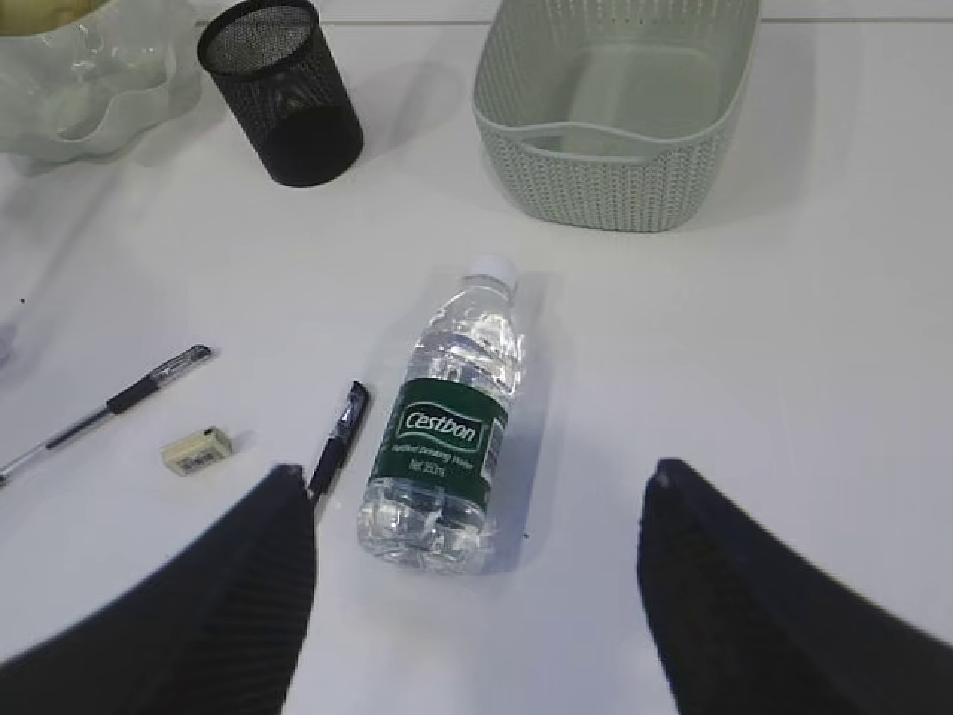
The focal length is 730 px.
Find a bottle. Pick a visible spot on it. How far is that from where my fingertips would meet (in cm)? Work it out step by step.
Where the fingertips would meet: pixel (472, 483), depth ~ 12.1 cm
Bottle: pixel (422, 517), depth ~ 33.6 cm
Ahead = object depth - fingertip depth = 33.6 - 12.1 = 21.5 cm
Right of the fingertips ~ -2.5 cm
Down from the fingertips ~ 6.1 cm
Distance = sqrt(ahead**2 + right**2 + down**2) = sqrt(21.5**2 + (-2.5)**2 + 6.1**2) = 22.5 cm
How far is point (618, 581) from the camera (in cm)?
35.4
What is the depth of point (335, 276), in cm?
49.2
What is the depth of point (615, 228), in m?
0.46
